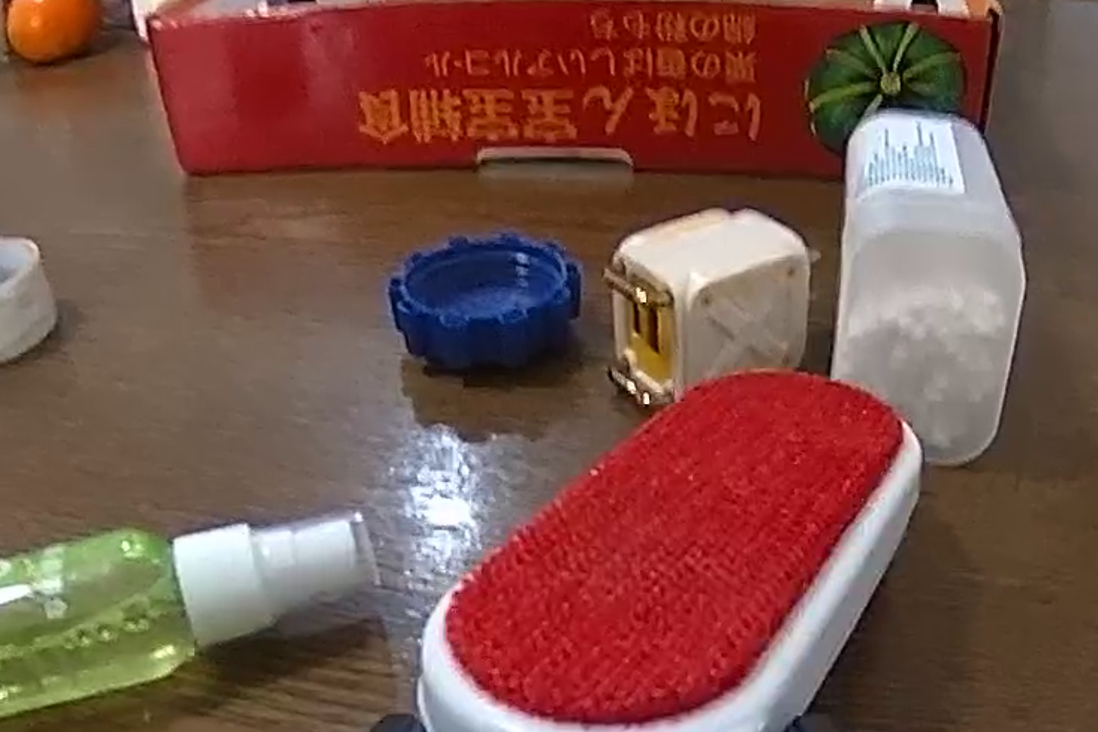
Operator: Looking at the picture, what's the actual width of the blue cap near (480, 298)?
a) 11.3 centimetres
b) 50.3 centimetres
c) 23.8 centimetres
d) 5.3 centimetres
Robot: d
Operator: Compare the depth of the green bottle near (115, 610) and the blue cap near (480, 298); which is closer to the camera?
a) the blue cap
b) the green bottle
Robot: b
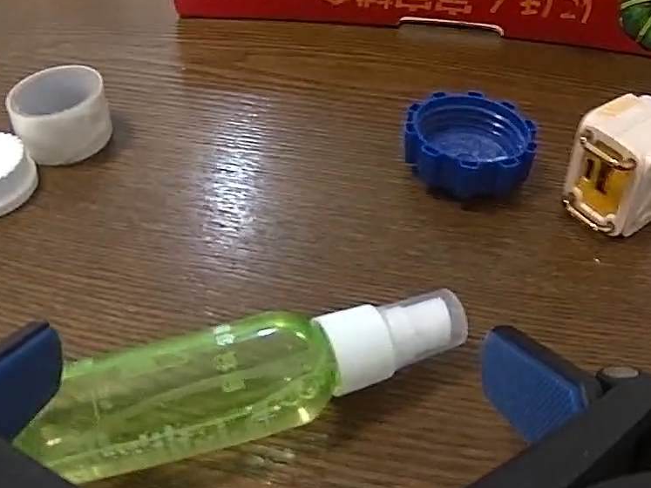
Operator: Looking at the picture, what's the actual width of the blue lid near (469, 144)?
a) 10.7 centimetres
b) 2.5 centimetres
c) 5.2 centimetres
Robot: c
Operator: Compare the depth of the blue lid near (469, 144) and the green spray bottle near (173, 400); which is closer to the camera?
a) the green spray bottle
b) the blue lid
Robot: a
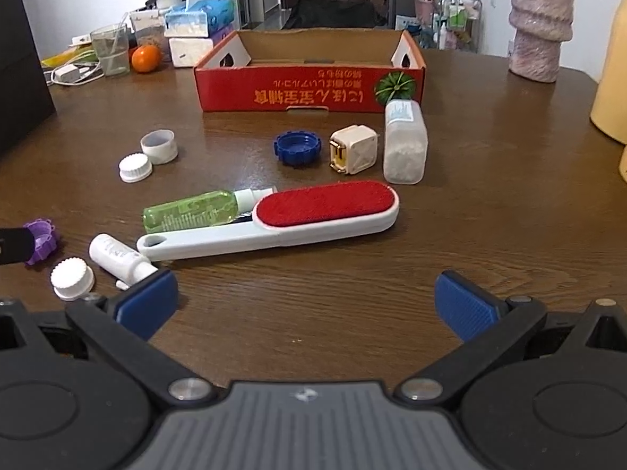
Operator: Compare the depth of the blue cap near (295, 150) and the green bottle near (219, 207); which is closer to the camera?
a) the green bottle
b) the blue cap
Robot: a
